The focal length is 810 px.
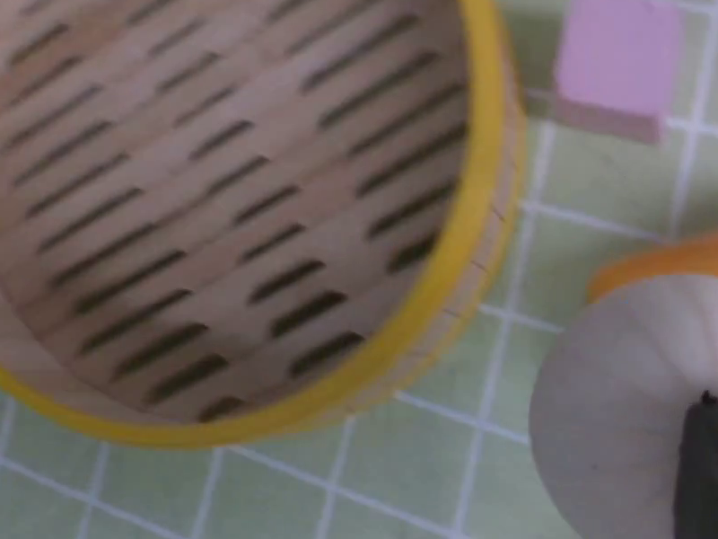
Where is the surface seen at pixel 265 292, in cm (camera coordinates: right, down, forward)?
(-3.3, 0.8, 28.8)

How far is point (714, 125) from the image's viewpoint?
0.880ft

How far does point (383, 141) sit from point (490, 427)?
0.107 metres

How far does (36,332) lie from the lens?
31.5 centimetres

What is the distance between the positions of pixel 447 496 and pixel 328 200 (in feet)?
0.370

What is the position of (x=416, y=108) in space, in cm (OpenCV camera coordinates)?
(2.0, -5.5, 27.5)

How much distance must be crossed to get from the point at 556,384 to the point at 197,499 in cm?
22.6

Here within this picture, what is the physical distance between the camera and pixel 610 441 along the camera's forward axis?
11.9 cm

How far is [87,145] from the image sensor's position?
316 millimetres

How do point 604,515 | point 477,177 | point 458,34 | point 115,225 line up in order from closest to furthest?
point 604,515, point 477,177, point 458,34, point 115,225

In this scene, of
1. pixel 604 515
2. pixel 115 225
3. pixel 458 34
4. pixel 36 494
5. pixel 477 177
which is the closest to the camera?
pixel 604 515

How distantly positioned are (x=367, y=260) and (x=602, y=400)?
16.0 centimetres

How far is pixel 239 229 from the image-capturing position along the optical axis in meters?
0.292

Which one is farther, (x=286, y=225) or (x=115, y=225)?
(x=115, y=225)

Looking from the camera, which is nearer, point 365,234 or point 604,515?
point 604,515

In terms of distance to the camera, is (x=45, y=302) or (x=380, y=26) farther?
(x=45, y=302)

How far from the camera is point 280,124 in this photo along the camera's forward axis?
291mm

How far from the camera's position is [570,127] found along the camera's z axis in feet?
0.930

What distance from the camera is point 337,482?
0.991 feet

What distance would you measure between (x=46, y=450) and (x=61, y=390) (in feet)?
0.239

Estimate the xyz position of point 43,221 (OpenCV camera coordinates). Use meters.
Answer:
(-0.119, -0.018, 0.318)

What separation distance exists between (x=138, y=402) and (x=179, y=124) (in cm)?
10.2

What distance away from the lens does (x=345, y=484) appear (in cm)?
30.1
